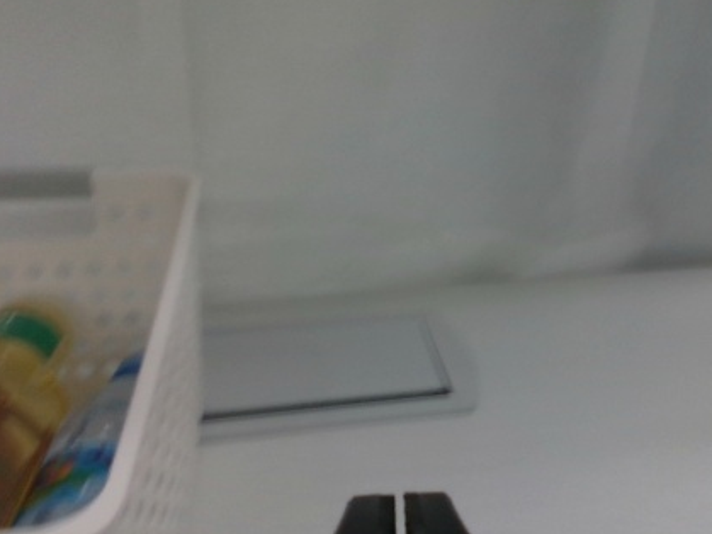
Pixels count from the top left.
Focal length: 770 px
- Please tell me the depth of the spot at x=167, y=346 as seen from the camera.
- 29.0cm
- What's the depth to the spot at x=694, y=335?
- 46.6cm
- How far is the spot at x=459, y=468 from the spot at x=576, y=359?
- 11.3cm
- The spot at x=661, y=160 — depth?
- 56.3cm
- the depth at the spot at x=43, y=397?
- 37.7cm
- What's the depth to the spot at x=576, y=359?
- 45.5cm
